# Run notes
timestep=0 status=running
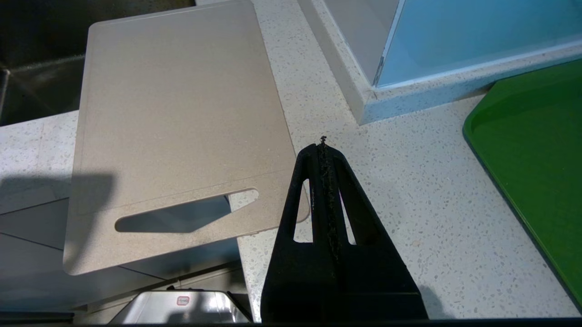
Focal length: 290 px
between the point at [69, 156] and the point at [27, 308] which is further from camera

point at [27, 308]

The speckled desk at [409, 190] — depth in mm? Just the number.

331

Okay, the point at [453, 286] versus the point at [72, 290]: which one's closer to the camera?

point at [453, 286]

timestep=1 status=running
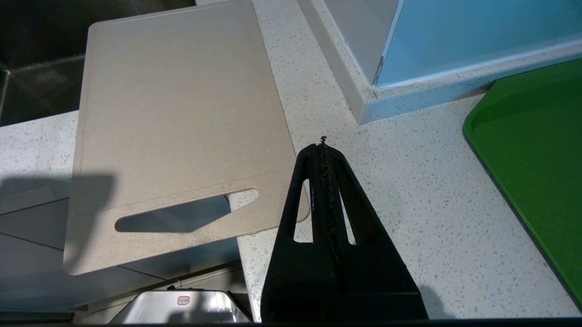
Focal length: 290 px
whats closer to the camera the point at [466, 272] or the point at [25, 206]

point at [466, 272]

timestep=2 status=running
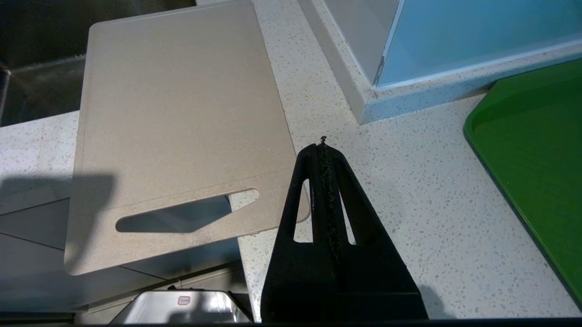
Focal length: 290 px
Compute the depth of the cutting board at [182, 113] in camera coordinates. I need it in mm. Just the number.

383

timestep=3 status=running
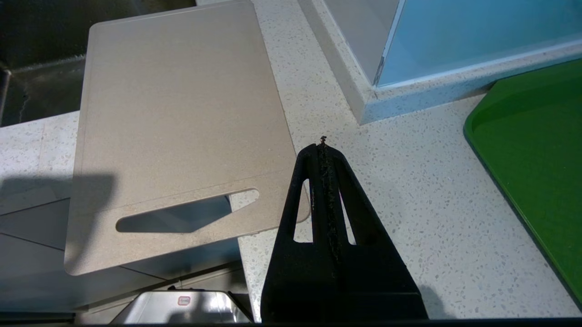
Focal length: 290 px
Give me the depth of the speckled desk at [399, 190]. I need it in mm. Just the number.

331

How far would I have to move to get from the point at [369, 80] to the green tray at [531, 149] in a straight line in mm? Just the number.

218

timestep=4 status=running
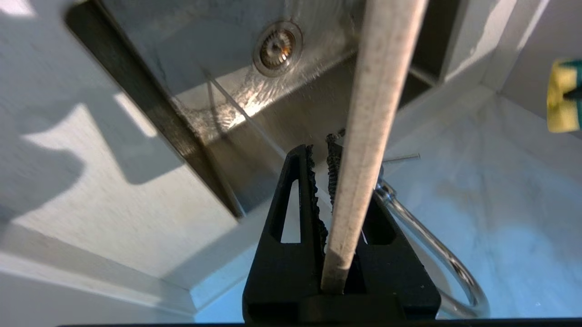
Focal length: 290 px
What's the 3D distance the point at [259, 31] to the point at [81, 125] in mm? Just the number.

403

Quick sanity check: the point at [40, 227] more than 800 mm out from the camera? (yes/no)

No

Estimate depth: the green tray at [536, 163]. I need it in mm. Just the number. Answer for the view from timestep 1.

345

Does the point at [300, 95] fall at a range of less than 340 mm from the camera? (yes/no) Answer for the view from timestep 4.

No

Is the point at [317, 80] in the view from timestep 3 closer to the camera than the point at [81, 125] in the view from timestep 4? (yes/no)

No

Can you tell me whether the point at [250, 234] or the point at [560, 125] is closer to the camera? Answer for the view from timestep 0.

point at [250, 234]

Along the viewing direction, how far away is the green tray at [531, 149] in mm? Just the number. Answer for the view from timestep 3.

354

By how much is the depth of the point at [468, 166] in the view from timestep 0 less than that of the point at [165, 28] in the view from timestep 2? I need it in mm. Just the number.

118

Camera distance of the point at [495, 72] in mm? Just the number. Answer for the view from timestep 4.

787

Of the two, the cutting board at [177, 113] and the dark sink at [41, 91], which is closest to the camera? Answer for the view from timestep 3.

cutting board

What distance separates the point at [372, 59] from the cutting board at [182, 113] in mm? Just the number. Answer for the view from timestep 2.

244

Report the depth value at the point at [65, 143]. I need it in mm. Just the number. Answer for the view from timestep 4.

275

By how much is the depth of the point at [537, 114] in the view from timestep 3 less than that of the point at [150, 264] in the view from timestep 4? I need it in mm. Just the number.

92

